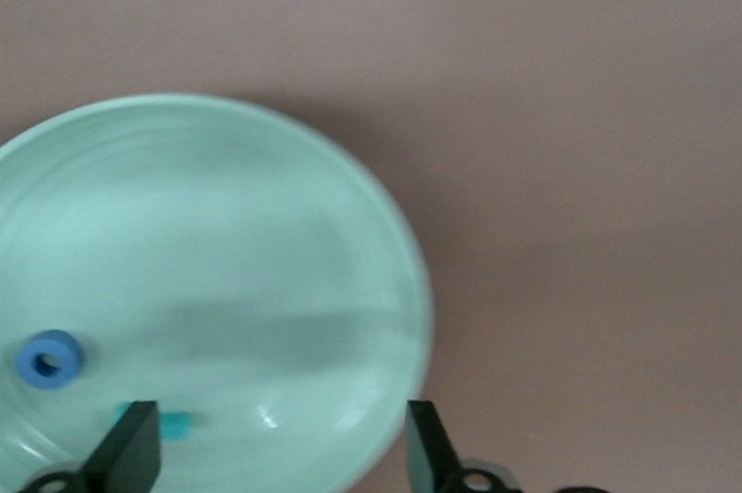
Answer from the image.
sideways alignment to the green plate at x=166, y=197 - Left 5.0 centimeters
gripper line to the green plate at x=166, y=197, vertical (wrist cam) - Up 6.6 centimeters
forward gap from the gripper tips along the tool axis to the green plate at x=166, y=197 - 5.9 centimeters
